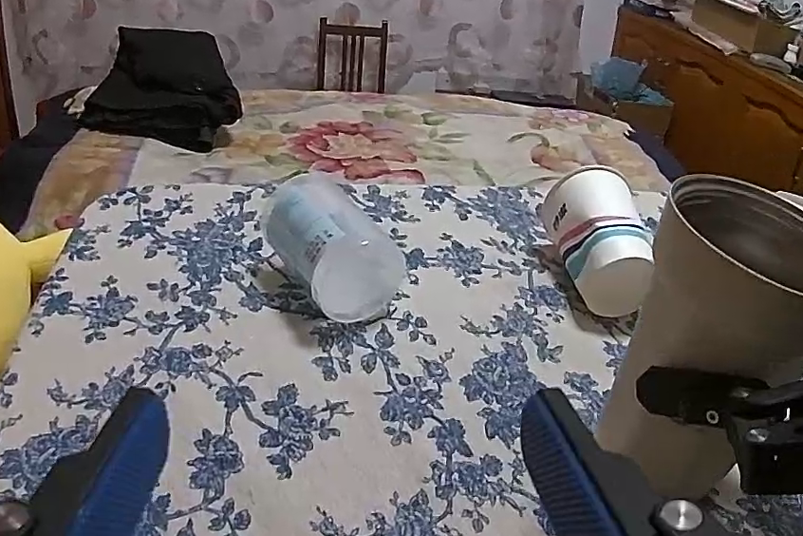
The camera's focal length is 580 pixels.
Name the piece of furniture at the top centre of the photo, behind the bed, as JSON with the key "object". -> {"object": "wooden chair"}
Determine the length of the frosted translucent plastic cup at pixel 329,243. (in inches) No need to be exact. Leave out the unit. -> 4
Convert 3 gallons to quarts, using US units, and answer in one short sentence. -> Three US gallons is 12 US quarts.
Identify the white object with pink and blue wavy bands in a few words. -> A paper cup
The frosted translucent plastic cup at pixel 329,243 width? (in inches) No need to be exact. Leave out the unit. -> 2
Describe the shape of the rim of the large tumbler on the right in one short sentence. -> The rim is round.
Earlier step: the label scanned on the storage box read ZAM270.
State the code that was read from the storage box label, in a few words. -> The code was ZAM270.
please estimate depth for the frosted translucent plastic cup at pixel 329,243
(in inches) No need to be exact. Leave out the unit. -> 12
